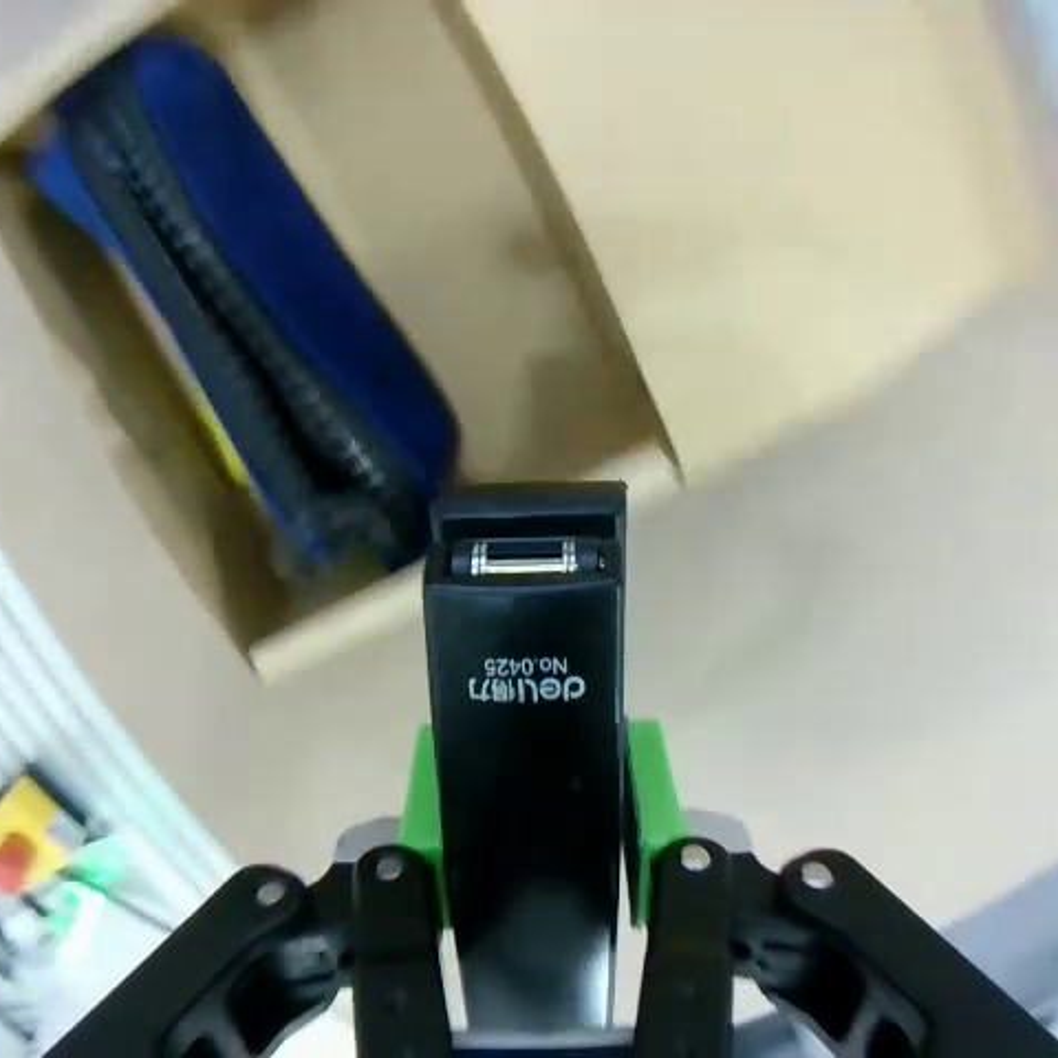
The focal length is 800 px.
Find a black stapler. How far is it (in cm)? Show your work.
Location: (525, 640)
Edges: (436, 759), (628, 755)
Size in the image = sqrt((628 - 436)^2 + (759 - 755)^2) = 192 px
True size ≈ 2.6 cm
Depth = focal length * true size / size in the image = 800 * 2.6 / 192 = 10.8 cm
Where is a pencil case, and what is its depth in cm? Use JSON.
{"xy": [243, 331], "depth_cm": 22.7}
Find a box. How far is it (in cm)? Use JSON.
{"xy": [490, 267], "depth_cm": 32.4}
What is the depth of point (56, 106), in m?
0.208
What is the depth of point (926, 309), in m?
0.276
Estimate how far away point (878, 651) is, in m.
0.414
